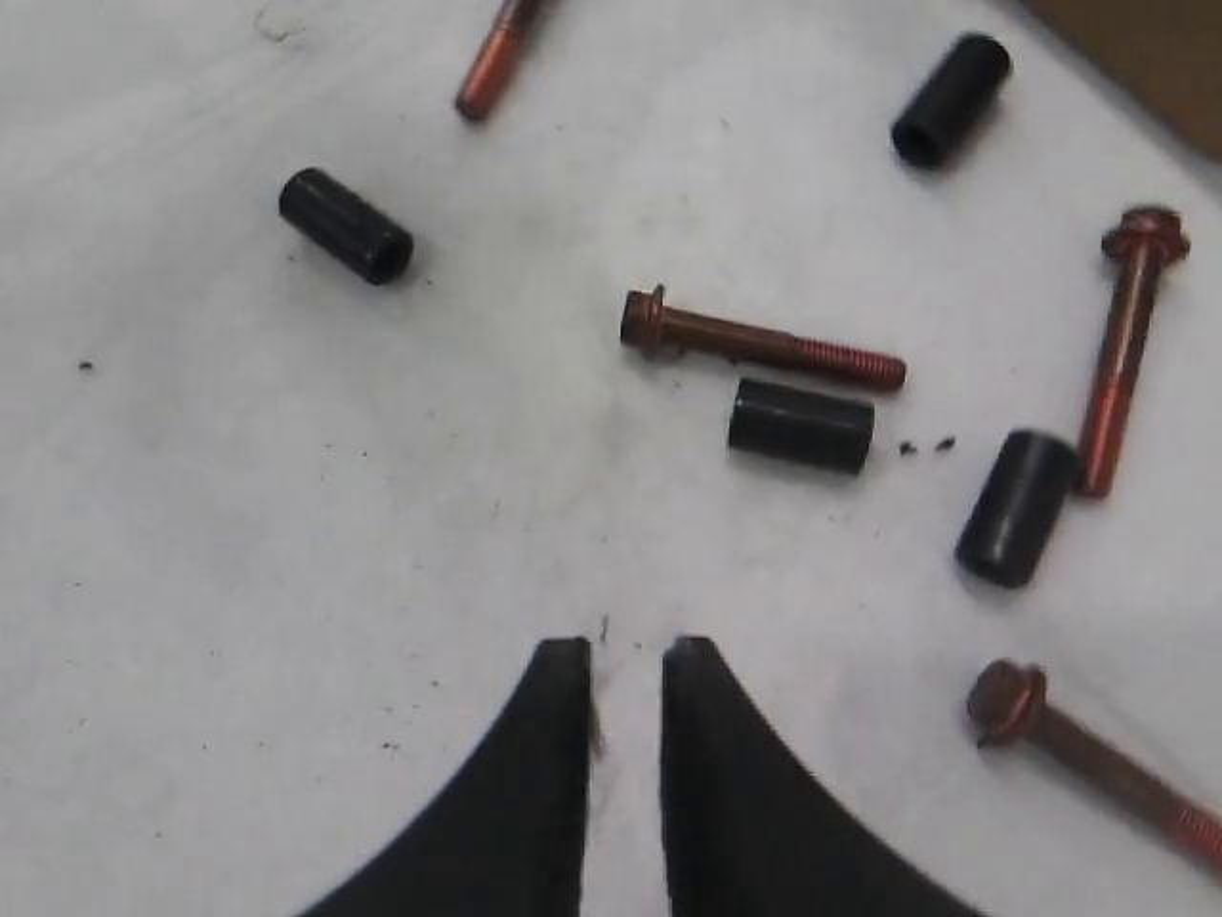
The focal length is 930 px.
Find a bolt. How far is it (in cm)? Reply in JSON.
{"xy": [764, 344], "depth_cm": 23.7}
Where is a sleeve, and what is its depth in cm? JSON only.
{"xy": [802, 423], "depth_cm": 22.4}
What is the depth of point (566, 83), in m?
0.267
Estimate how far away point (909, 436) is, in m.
0.239
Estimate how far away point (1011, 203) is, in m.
0.254
